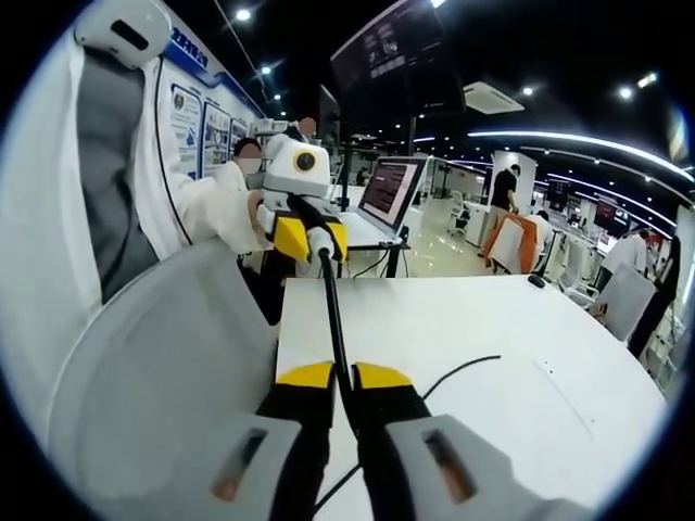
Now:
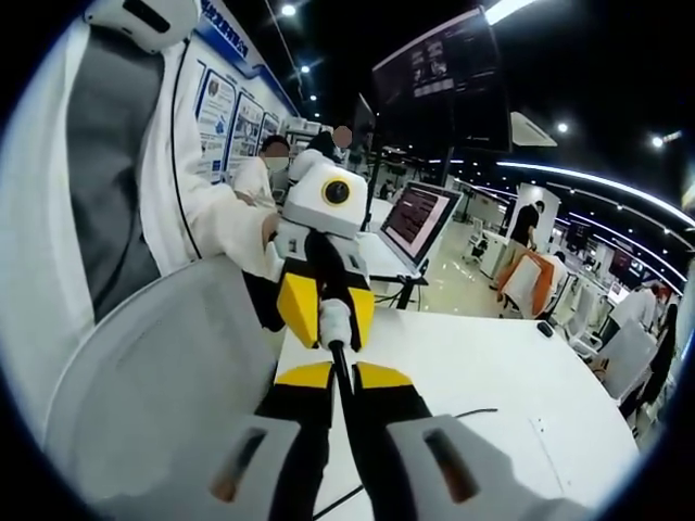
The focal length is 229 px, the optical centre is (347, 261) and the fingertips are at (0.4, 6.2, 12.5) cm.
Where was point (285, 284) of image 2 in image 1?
[278, 225]
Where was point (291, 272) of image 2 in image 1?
[282, 217]
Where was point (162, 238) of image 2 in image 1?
[157, 228]
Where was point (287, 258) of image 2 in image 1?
[276, 211]
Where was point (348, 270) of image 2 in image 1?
[323, 215]
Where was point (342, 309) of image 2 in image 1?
[324, 233]
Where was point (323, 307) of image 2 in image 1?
[309, 234]
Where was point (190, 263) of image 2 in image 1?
[184, 249]
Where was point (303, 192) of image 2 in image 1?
[278, 166]
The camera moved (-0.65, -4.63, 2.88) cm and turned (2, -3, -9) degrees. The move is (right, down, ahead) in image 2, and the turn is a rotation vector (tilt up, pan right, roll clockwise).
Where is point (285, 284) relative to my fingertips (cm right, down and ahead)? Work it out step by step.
Match in image 1: (278, 225)
Lens distortion: small
With the camera's turn undone = (278, 225) rotated by (-2, 3, 9) degrees = (297, 224)
Shift in y = 224 - 284 = -60 px
Pixels from centre = 224 - 261 = -37 px
Depth = (focal length * move down - pixels from centre * move ahead) / shift = (229 * (-4.63) - (-37) * 2.88) / (-60) = (-1060.27 - (-106.56)) / (-60) = -953.71 / (-60) = 15.9 cm
Right of the camera = (x - centre x) * depth / focal length = (285 - 347) * 15.9 / 229 = -4.3 cm
Down from the camera = (y - centre y) * depth / focal length = (284 - 261) * 15.9 / 229 = 1.6 cm
From the fingertips = (right, down, depth) - fingertips = (-4.3, 1.6, 15.9) - (0.4, 6.2, 12.5) = (-4.7, -4.6, 3.4) cm
Is that point where the fingertips would close? no
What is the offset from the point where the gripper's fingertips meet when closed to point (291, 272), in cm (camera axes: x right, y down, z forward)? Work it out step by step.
Match in image 1: (282, 217)
Lens distortion: small
With the camera's turn undone = (282, 217) rotated by (-2, 3, 9) degrees = (302, 217)
Shift in y = 217 - 272 = -55 px
Pixels from centre = 217 - 261 = -44 px
Depth = (focal length * move down - pixels from centre * move ahead) / shift = (229 * (-4.63) - (-44) * 2.88) / (-55) = (-1060.27 - (-126.72)) / (-55) = -933.55 / (-55) = 17.0 cm
Right of the camera = (x - centre x) * depth / focal length = (291 - 347) * 17.0 / 229 = -4.2 cm
Down from the camera = (y - centre y) * depth / focal length = (272 - 261) * 17.0 / 229 = 0.8 cm
From the fingertips = (right, down, depth) - fingertips = (-4.2, 0.8, 17.0) - (0.4, 6.2, 12.5) = (-4.6, -5.4, 4.5) cm
Is that point where the fingertips would close? no
